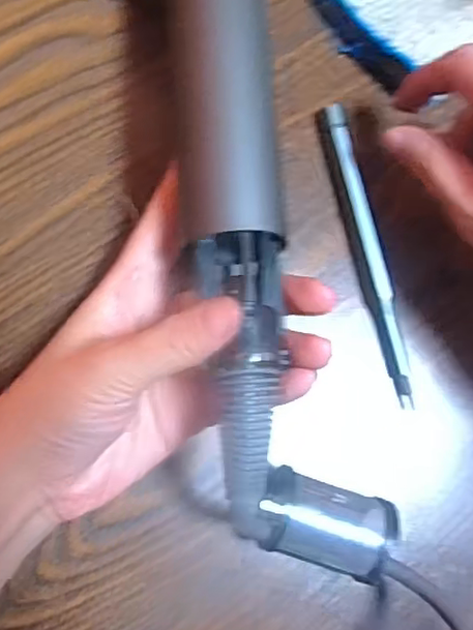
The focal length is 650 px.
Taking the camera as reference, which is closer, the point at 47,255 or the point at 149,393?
the point at 149,393

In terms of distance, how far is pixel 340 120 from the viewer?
0.293 metres

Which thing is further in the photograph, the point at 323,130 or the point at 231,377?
the point at 323,130

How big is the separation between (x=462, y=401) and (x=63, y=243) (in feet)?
0.617

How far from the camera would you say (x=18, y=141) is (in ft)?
0.905

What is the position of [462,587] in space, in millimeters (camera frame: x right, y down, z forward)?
(93, 113, 281)

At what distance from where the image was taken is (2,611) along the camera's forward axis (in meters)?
0.250

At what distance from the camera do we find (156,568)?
0.264 m

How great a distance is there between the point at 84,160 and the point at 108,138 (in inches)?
0.60

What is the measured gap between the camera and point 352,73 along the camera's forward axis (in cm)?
30.7

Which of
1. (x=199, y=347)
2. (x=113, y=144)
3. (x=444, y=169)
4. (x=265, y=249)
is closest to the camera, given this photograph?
(x=199, y=347)

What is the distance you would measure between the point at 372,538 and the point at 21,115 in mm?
226

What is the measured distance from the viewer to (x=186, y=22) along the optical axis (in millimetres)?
239

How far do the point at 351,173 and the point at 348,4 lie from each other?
77mm

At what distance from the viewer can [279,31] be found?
0.309 metres

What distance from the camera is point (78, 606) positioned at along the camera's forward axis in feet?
0.843

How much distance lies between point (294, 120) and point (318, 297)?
0.115 meters

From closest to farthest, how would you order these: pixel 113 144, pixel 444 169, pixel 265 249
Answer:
pixel 265 249 → pixel 444 169 → pixel 113 144

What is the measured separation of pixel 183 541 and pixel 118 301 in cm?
10.5

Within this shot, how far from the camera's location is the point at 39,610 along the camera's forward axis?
253mm

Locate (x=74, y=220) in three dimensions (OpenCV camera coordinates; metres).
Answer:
(-0.070, -0.041, 0.276)

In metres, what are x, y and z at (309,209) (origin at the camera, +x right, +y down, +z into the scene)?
(0.033, -0.048, 0.296)

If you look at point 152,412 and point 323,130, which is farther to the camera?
point 323,130
